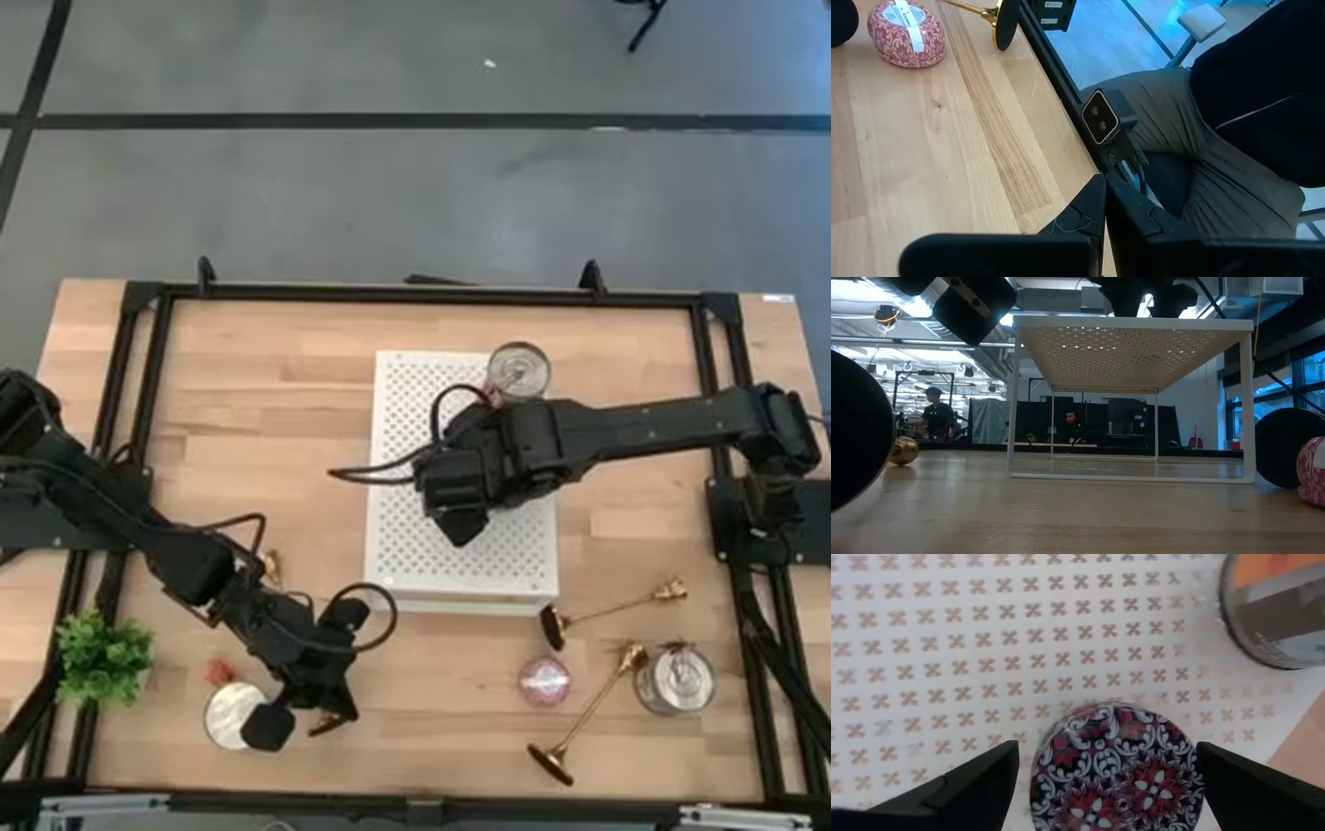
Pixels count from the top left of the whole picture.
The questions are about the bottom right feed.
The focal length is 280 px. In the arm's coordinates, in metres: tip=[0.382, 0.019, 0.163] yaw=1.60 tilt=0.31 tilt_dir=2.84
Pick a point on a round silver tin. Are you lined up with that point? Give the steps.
Round silver tin: pixel (1291, 605)
Going straight down, the gripper lands at: (1110, 754)
Error right in the picture ≈ 0.062 m
Error up in the picture ≈ 0.055 m
Picture right, in the arm's axes = (cos(yaw), sin(yaw)) = (cos(1.60), sin(1.60)) = (-0.029, 1.000)
Picture up, in the arm's axes = (-sin(yaw), cos(yaw)) = (-1.000, -0.029)
Move = error right × picture right + error up × picture up = 0.062 × (-0.029, 1.000) + 0.055 × (-1.000, -0.029) = (-0.057, 0.060) m
Target = tip + move = (0.382, 0.019) + (-0.057, 0.060) = (0.325, 0.079) m
Distance to move = √((-0.057)² + 0.060²) = 0.083 m
Lined up (within 0.02 m)? 0.083 ≥ 0.02, so no
